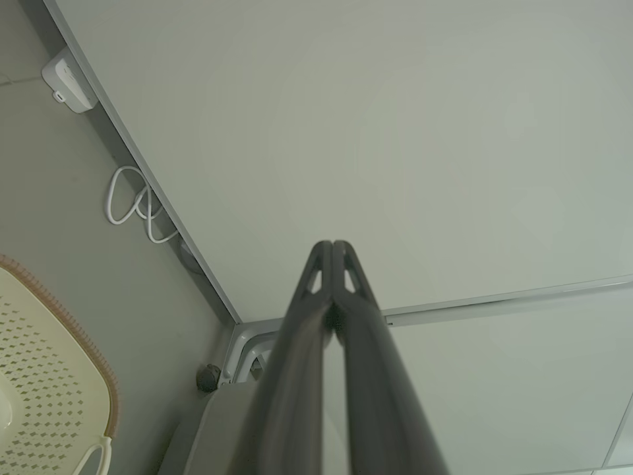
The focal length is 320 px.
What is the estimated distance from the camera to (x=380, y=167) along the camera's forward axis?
649 millimetres

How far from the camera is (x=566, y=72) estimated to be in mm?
510

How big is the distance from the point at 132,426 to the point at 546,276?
98.6 centimetres

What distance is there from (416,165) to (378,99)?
6.08 inches

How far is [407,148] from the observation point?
62.0 centimetres

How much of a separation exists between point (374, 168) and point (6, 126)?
62.6 cm

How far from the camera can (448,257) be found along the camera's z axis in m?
0.765

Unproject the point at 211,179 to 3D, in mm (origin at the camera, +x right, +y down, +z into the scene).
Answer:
(-222, -125, 704)

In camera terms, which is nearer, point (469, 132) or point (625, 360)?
point (469, 132)

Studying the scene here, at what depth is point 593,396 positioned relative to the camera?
102.5 cm

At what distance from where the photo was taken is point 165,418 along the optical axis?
729mm

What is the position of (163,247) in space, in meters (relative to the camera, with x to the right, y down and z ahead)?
(-0.377, 0.024, 0.826)

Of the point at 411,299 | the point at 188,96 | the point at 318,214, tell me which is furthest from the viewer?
the point at 411,299

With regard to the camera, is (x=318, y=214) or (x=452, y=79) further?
(x=318, y=214)

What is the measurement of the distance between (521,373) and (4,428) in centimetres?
122.5

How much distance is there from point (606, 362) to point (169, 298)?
1288mm

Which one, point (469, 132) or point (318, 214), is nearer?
point (469, 132)

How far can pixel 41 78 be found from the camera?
0.581m

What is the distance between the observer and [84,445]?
0.415 metres

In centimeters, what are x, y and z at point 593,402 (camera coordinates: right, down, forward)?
(98.2, 58.8, 104.7)

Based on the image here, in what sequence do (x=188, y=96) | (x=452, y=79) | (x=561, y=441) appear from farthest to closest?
(x=561, y=441)
(x=188, y=96)
(x=452, y=79)

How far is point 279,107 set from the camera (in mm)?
600

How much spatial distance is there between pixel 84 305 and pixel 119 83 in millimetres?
411
